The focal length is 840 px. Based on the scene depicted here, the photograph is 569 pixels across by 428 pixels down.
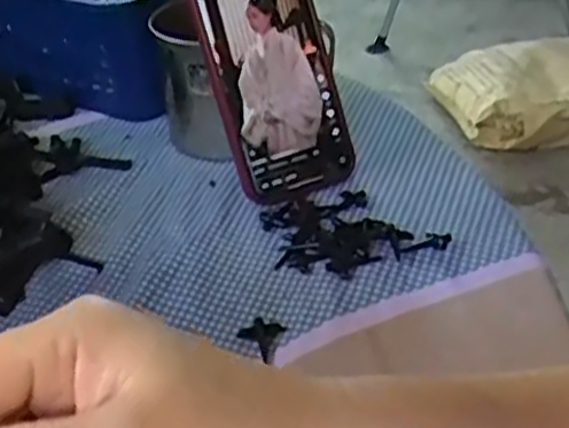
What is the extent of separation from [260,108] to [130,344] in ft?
1.034

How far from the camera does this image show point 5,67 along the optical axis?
69.5 cm

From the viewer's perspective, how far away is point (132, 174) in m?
0.561

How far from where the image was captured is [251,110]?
20.44 inches

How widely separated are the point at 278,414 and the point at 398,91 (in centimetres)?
258.6

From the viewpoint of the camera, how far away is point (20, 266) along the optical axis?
45.8 cm

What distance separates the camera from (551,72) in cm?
212.0

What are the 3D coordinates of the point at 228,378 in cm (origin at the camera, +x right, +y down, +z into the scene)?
(-1.5, 4.3, 22.1)

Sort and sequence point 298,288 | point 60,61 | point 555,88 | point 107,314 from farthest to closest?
point 555,88, point 60,61, point 298,288, point 107,314

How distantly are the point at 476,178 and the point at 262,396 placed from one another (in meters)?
0.320

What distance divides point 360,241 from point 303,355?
0.308 ft

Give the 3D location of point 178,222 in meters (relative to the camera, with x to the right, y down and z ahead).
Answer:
(-0.065, 0.005, 0.513)

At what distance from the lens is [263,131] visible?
0.519 metres

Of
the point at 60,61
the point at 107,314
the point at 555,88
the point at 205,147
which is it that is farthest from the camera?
the point at 555,88

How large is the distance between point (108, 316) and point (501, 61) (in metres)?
2.179

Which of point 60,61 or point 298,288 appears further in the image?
point 60,61

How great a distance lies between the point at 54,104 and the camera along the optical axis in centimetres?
66.3

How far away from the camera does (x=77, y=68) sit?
0.630 meters

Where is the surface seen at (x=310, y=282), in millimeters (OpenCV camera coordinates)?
(14, 37, 454)

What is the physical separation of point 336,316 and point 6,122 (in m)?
0.343

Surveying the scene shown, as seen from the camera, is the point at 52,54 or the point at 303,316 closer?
the point at 303,316

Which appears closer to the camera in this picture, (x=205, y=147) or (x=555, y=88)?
(x=205, y=147)

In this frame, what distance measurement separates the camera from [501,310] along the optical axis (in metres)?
0.433
